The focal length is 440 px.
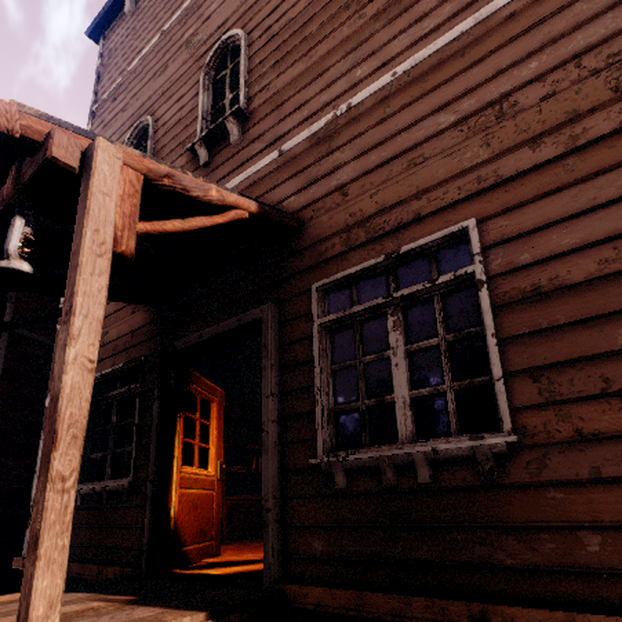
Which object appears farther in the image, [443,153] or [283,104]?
[283,104]

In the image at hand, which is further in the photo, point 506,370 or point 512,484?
point 506,370

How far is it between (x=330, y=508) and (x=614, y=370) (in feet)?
6.56

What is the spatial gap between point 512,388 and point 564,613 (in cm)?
116

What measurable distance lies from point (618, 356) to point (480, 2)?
293cm

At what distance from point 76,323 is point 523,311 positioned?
98.4 inches

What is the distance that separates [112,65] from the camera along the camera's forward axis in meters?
9.11

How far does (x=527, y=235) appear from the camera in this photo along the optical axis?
281cm

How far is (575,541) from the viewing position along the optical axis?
6.93 feet

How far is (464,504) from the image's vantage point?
250 centimetres

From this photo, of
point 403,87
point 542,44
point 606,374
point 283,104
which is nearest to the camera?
point 606,374

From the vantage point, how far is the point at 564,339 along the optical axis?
2.47 meters

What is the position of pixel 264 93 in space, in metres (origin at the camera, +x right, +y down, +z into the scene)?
(-0.52, -2.40, 5.29)

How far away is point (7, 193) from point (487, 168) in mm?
3054

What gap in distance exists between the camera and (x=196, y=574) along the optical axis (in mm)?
3596

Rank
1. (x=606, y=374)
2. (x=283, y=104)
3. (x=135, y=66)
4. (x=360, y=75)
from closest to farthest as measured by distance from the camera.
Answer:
(x=606, y=374)
(x=360, y=75)
(x=283, y=104)
(x=135, y=66)

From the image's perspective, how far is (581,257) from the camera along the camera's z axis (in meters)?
2.56

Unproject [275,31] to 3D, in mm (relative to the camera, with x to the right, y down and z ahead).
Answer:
(-408, -3168, 5500)

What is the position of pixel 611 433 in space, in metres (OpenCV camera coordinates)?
(1.53, 0.63, 2.17)

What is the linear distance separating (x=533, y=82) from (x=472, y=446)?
8.04 ft

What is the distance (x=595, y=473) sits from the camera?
2.15 m

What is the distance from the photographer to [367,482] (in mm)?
2940

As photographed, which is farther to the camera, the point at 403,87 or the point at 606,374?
the point at 403,87
